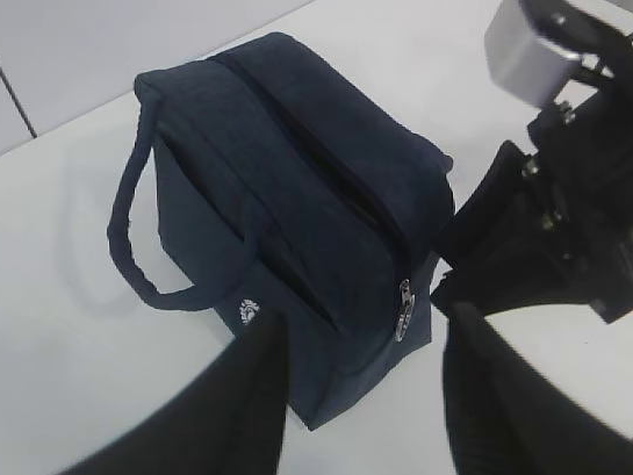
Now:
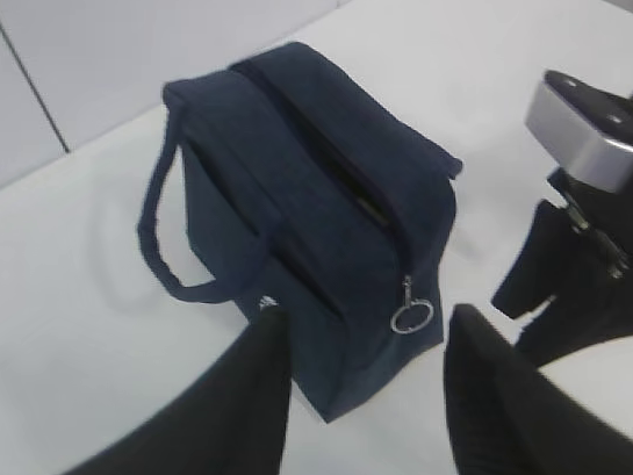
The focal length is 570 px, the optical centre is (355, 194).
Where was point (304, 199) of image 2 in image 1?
[292, 199]
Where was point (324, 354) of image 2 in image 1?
[312, 362]
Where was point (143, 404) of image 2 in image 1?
[118, 414]
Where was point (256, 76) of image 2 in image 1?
[237, 67]
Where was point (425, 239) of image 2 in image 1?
[419, 241]
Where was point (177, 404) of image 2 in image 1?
on the gripper
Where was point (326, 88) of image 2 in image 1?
[313, 81]
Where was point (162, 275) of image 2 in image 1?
[135, 282]
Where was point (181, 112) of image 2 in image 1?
[157, 105]
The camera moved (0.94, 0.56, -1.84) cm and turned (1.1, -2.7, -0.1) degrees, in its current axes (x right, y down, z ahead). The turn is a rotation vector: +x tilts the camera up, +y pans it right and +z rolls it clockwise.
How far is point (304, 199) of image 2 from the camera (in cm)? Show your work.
In image 1: (292, 199)
Lens distortion: small
Without the rotation = (292, 199) rotated by (-1.1, 2.7, 0.1) degrees = (319, 210)
Shift in x = 319 − 304 = 15 px
Pixels from centre = 319 − 355 = -36 px
Depth = (focal length × move right − pixels from centre × move ahead) ÷ shift = (570 × 0.94 − (-36) × (-1.84)) ÷ 15 = (535.8 − 66.24) ÷ 15 = 469.56 ÷ 15 = 31.3 cm
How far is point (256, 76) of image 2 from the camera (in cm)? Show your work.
In image 1: (237, 67)
Lens distortion: small
Without the rotation = (237, 67) rotated by (-1.1, 2.7, 0.1) degrees = (265, 79)
Shift in x = 265 − 256 = 9 px, too small to triangulate
Estimated depth ≈ 36.3 cm
